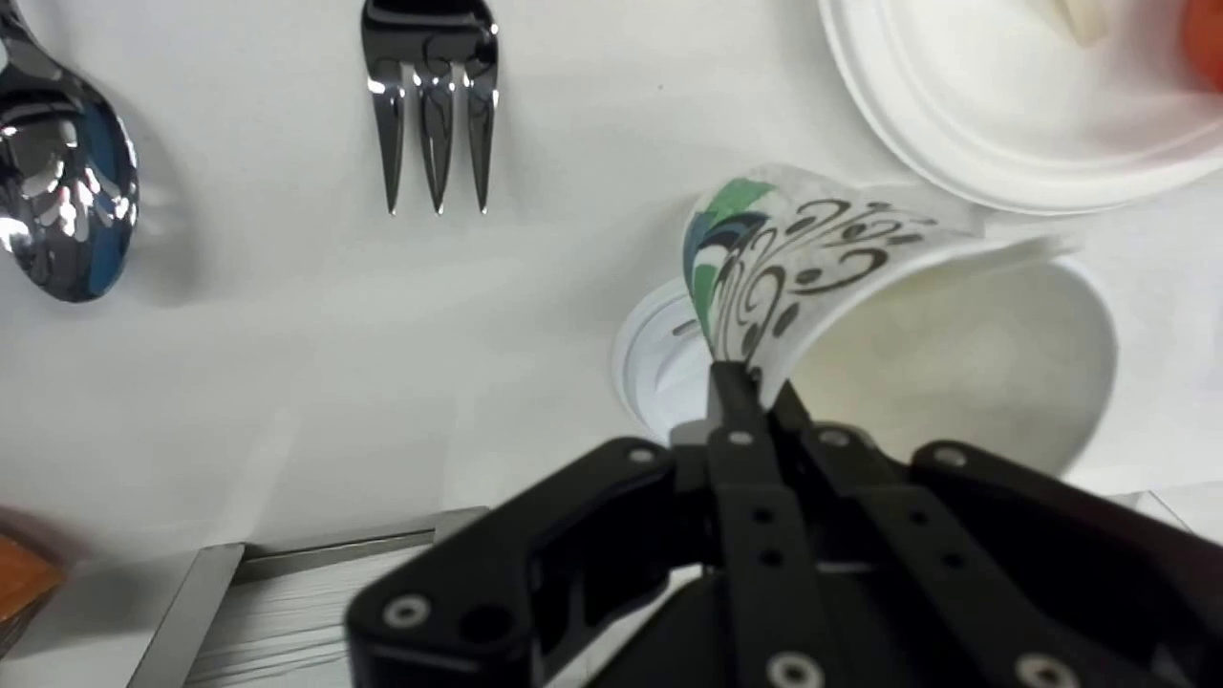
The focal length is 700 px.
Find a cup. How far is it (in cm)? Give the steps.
Position in the image: (932, 328)
Endpoints: (683, 270), (1113, 384)
Apparent span = √((1113 - 683)² + (384 - 270)²) = 445 px
Physical span ≈ 11.8 cm
Depth = focal length · physical span / apparent span = 700 · 11.8 / 445 = 18.6 cm
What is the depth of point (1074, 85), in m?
0.25
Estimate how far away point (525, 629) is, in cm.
8.6
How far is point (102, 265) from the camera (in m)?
0.23
